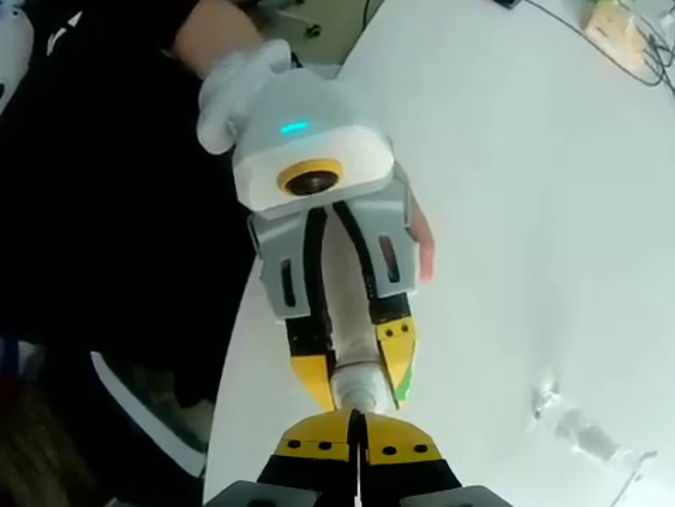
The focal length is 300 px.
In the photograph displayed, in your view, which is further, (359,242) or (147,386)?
(147,386)

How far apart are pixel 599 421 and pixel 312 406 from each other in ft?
1.030

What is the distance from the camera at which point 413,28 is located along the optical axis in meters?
0.250

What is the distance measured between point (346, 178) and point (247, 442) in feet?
0.805

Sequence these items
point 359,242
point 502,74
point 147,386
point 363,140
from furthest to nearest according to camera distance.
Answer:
point 147,386 → point 502,74 → point 359,242 → point 363,140

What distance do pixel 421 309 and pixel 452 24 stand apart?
31.2 cm

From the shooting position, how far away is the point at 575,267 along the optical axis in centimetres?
21.6

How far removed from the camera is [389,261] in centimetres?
15.7

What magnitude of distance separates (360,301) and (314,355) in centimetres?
8.3

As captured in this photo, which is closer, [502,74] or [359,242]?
[359,242]

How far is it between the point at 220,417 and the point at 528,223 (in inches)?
12.98

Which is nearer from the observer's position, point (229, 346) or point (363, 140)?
point (363, 140)

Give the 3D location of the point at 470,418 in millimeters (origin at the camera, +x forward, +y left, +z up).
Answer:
(214, -114, -144)

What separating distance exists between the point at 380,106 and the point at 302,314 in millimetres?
193

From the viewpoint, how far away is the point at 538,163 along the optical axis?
227 millimetres

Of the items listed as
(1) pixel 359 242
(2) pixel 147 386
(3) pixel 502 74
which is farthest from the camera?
(2) pixel 147 386

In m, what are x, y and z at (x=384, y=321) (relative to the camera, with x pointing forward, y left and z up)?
(0.154, -0.025, -0.036)

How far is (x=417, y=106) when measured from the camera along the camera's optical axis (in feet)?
0.791

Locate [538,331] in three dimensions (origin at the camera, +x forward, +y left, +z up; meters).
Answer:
(0.215, -0.176, -0.067)

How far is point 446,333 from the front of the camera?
0.732 ft

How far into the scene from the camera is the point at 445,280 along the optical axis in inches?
8.93

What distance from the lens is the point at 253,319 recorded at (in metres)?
0.238

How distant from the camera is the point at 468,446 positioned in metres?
0.211
